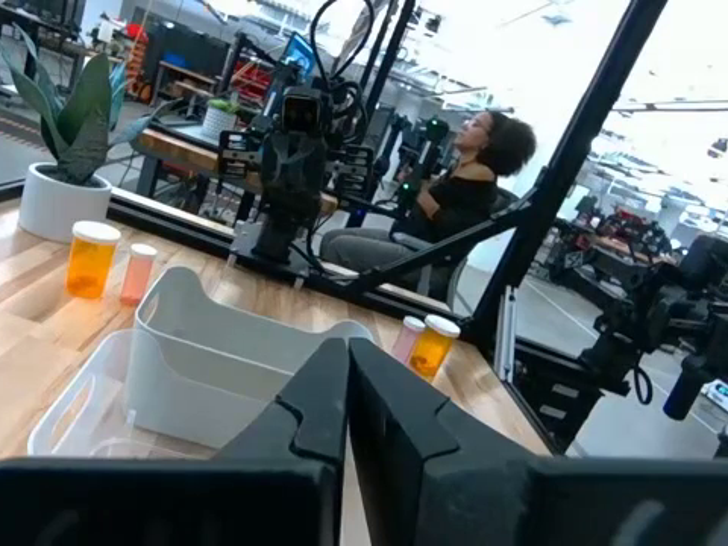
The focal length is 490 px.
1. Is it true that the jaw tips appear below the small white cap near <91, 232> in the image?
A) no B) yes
B) yes
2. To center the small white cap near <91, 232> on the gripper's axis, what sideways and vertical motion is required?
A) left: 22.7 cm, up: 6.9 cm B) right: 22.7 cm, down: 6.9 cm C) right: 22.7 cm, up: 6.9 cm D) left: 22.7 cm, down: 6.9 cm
D) left: 22.7 cm, down: 6.9 cm
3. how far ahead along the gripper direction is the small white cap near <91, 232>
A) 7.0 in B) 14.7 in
B) 14.7 in
